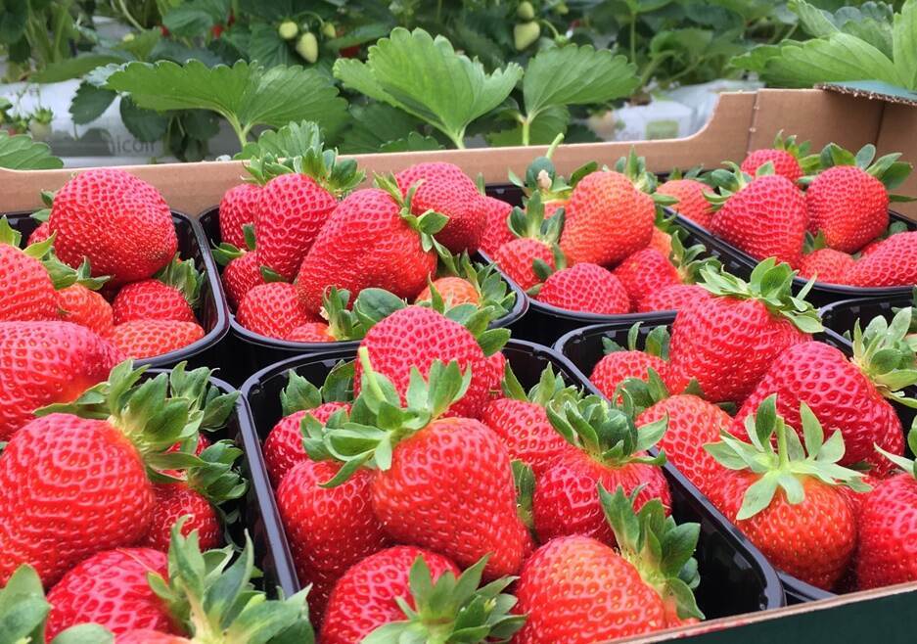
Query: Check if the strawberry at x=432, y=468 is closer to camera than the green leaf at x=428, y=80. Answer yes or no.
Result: yes
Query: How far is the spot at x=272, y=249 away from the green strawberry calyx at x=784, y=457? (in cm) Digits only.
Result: 21.9
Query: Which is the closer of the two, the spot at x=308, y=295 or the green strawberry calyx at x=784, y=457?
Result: green strawberry calyx at x=784, y=457
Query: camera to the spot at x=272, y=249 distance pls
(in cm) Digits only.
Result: 50.9
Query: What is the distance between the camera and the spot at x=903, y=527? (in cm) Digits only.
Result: 36.1
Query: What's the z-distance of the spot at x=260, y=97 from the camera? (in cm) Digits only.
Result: 70.1
